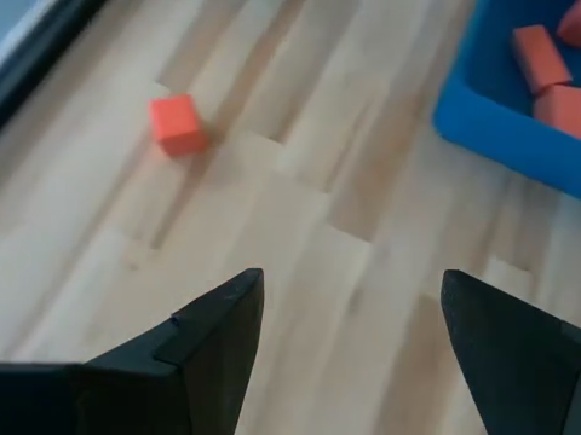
Going by the hand-eye camera, the hand must shift toward the orange block at x=538, y=56 up.
The lateral correction needed for the red bar block at x=562, y=104 is to the right.
The side offset from the fingertips to the orange block at x=538, y=56 works out to 173 mm to the right.
Looking down the gripper's axis, the fingertips are behind the orange block at x=538, y=56 by 269 mm.
